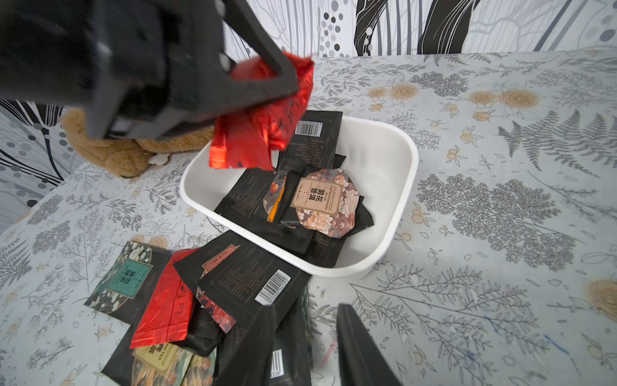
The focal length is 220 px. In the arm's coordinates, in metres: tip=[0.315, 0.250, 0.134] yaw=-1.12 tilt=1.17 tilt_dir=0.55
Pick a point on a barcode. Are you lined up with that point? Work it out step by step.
Barcode: at (273, 288)
Where the gripper would land if lowered vertically: (338, 349)
Offset right in the picture: about -0.055 m
Offset up in the picture: about 0.044 m
Picture right, in the arm's axes = (cos(yaw), sin(yaw)) = (cos(-1.12), sin(-1.12)) = (0.436, -0.900)
Picture up, in the arm's axes = (-sin(yaw), cos(yaw)) = (0.900, 0.436)
Move = offset right * picture right + offset up * picture up = -0.055 * (0.436, -0.900) + 0.044 * (0.900, 0.436) = (0.016, 0.069) m
Target = tip + move = (0.315, 0.250) + (0.016, 0.069) = (0.331, 0.319) m
Distance to move = sqrt(0.016^2 + 0.069^2) = 0.071 m
Lined up (within 0.02 m)? 0.071 >= 0.02, so no
